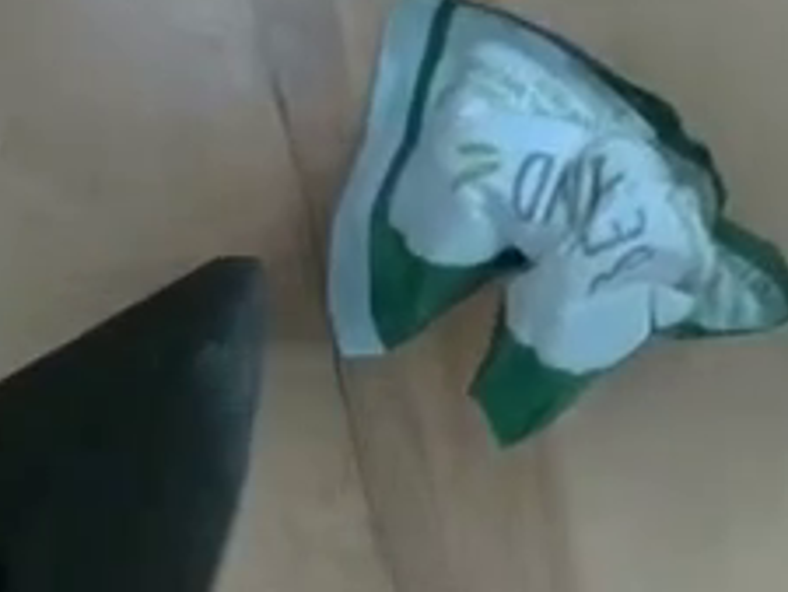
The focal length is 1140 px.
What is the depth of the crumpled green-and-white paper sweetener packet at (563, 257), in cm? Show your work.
Real size: about 3.6 cm
Opposite edges: (357, 147), (709, 335)
Size in the image = sqrt((709 - 357)^2 + (335 - 147)^2) = 399 px
Distance = focal length * real size / size in the image = 1140 * 3.6 / 399 = 10.3 cm
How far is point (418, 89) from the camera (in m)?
0.103
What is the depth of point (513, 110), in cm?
9.9
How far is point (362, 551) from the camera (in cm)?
11.4
